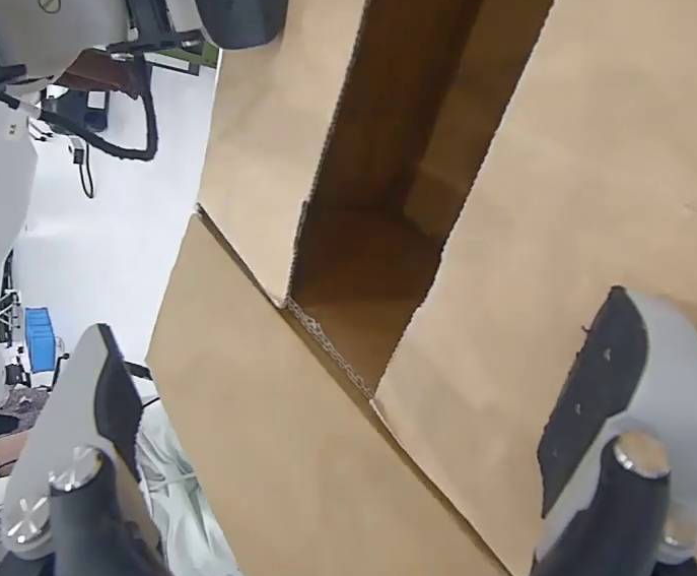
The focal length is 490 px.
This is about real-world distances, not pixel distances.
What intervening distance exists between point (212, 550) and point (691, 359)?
0.918 meters

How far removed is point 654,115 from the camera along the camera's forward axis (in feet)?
0.337

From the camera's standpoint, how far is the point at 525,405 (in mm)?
135

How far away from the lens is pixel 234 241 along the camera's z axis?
26.2cm

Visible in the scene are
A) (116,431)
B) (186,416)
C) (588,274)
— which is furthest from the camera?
(186,416)

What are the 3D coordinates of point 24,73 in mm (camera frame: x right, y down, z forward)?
(-126, -83, 187)

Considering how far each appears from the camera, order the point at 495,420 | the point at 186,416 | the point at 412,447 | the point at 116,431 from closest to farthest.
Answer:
1. the point at 116,431
2. the point at 495,420
3. the point at 412,447
4. the point at 186,416

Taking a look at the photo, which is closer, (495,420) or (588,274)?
(588,274)

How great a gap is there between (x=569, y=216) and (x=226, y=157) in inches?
7.61

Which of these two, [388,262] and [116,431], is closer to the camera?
[116,431]

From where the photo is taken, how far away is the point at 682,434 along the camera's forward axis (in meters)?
0.072

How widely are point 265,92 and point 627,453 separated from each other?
21.0cm

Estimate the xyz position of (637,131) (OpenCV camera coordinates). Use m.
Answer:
(0.065, -0.036, 0.106)

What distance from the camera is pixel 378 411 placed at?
0.189 metres

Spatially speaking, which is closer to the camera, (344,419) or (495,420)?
(495,420)

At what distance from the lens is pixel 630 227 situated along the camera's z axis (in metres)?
0.108

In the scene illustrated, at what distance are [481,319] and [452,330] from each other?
0.012m

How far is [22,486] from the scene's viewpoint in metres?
0.082

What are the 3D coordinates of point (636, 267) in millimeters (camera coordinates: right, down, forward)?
(66, -5, 107)

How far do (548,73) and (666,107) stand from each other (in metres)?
0.031

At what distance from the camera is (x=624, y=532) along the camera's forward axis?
0.206 feet

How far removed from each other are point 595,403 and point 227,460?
0.221 metres

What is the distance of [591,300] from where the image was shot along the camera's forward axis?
0.116 metres
